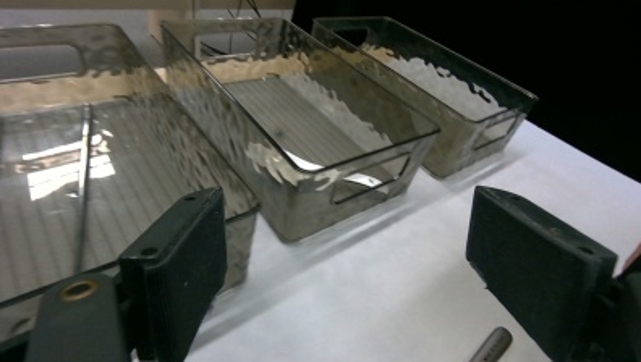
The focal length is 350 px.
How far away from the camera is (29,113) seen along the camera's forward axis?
0.32 metres

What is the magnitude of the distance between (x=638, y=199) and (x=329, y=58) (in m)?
0.43

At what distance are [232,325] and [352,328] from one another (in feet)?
0.26

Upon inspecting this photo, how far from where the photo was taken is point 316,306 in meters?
0.24

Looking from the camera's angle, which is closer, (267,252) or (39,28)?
(267,252)

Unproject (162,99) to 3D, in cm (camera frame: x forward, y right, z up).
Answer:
(27.6, -12.4, 6.4)

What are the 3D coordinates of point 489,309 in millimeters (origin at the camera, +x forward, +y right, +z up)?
(268, 130, -99)

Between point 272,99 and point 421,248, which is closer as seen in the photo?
point 421,248

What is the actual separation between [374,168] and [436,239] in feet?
0.31

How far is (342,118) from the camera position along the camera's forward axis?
405mm

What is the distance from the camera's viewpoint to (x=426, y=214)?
0.34 meters

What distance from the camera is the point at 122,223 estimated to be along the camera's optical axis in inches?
9.96

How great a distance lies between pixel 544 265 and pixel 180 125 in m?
0.25

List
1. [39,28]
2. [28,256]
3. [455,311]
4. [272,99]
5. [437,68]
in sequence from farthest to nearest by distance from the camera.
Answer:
1. [437,68]
2. [272,99]
3. [39,28]
4. [455,311]
5. [28,256]

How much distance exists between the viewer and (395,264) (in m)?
0.28

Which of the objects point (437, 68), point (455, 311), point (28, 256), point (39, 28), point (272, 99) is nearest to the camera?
point (28, 256)

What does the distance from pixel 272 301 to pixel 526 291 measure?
18.5 cm

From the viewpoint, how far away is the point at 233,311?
0.23m

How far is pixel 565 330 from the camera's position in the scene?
0.07 meters

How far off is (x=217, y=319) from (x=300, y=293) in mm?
57

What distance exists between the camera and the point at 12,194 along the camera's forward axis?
0.829 ft

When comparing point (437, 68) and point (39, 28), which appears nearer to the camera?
point (39, 28)

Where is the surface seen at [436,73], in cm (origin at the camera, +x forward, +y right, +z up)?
(51.2, 16.9, 15.7)
